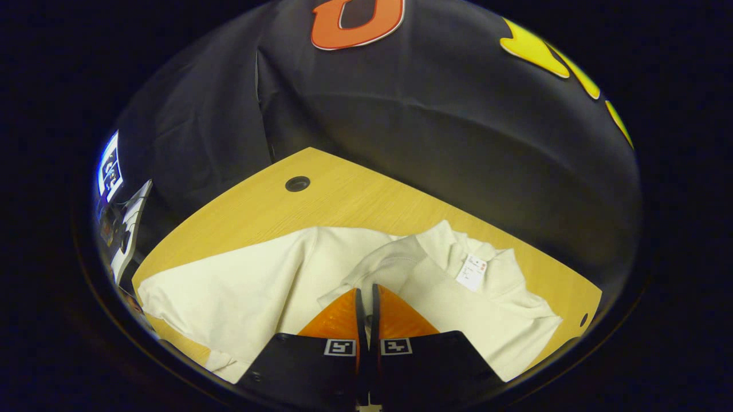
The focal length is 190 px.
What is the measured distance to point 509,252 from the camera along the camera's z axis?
232mm

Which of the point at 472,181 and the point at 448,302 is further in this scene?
the point at 472,181

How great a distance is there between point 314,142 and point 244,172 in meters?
0.376

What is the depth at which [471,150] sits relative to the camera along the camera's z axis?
9.75 inches

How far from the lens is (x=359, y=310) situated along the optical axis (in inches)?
4.09

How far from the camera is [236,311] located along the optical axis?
0.158 meters

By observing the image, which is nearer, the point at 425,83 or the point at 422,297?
the point at 422,297

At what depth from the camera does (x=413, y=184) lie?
1.204 ft

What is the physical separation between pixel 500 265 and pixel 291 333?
1.008 ft

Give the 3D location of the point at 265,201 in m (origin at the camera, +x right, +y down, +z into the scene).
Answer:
(-0.202, -0.021, 0.328)

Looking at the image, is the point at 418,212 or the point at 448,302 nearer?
the point at 448,302

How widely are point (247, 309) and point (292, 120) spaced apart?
55.3cm

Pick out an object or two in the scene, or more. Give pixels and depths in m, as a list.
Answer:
- white tag (472,272): 0.215 m

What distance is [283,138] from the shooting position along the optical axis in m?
0.557

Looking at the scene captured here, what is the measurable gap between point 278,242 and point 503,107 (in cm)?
40.6

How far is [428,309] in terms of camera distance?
169mm

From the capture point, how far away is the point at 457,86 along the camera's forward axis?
19.1 centimetres

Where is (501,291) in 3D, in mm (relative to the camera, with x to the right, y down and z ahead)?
(190, 131, 185)
